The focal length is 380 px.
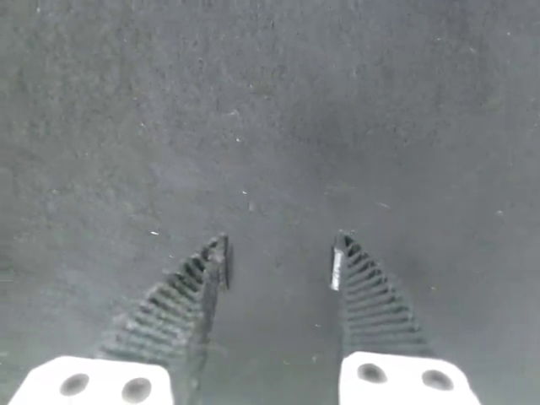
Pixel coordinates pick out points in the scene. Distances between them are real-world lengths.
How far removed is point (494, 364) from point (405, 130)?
14.0 cm

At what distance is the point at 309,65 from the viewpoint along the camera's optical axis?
175 mm

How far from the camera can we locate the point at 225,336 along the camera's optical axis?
0.194 metres

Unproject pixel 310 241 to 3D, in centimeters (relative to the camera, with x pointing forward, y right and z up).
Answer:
(18.9, 2.3, -2.1)

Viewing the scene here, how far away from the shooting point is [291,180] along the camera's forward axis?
183 millimetres

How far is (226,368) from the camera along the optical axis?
19.6 cm

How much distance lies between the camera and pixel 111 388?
73mm

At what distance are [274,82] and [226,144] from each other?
0.036m

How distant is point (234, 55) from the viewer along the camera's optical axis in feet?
0.561

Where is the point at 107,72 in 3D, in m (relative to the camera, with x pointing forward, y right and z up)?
(0.167, -0.068, 0.055)

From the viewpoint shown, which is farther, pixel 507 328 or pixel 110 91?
pixel 507 328

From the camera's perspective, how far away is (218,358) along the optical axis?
0.195 meters

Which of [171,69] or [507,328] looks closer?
[171,69]

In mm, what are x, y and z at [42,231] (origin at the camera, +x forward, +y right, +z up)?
(176, -102, -15)

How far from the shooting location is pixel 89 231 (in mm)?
178

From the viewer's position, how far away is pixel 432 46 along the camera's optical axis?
0.177 metres

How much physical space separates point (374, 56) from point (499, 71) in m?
0.061

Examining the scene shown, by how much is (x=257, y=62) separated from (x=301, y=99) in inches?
1.02

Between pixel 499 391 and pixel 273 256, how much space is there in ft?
0.499
